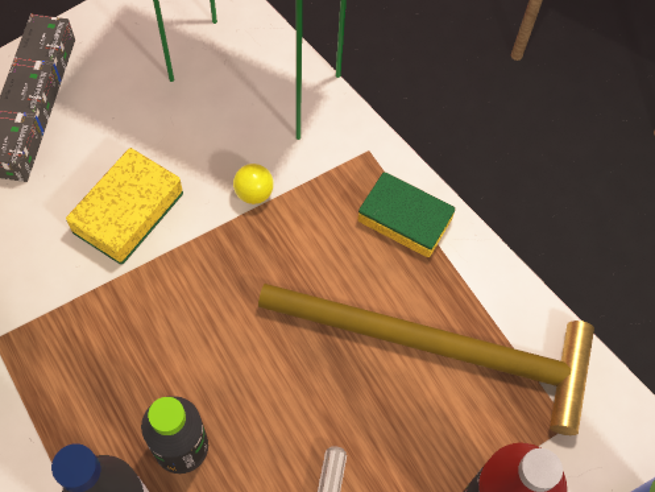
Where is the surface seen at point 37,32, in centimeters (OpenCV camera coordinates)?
(-32.8, -24.1, 101.3)

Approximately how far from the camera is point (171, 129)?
1.00 meters

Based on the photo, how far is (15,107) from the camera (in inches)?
38.00

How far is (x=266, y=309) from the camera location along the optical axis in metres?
0.90

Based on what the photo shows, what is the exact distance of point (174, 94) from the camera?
1026mm

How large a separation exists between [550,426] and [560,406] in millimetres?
21

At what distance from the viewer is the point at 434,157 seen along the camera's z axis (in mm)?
2032

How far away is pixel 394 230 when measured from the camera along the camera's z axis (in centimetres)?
92.7

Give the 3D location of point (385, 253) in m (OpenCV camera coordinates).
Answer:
(0.061, 0.008, 0.940)

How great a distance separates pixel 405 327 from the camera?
0.88 metres

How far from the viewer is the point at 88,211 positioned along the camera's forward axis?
91.6 cm

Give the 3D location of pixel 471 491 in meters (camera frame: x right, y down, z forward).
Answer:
(0.123, 0.209, 0.758)

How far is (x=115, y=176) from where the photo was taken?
0.94 metres
